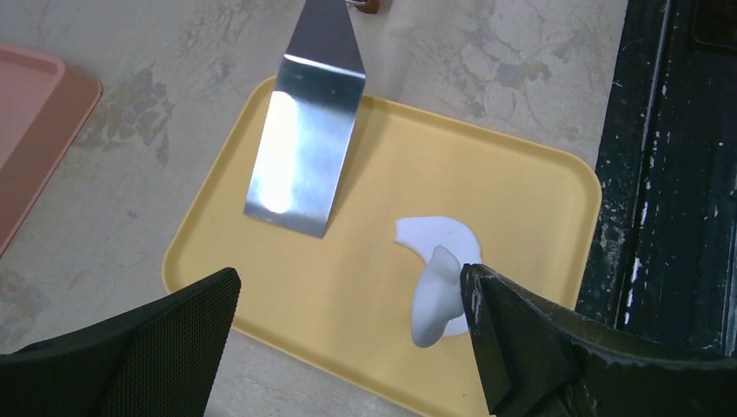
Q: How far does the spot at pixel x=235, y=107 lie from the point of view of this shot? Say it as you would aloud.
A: fourteen inches
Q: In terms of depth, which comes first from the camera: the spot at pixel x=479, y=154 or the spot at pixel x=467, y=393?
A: the spot at pixel x=467, y=393
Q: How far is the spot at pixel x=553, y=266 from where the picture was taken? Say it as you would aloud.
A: eleven inches
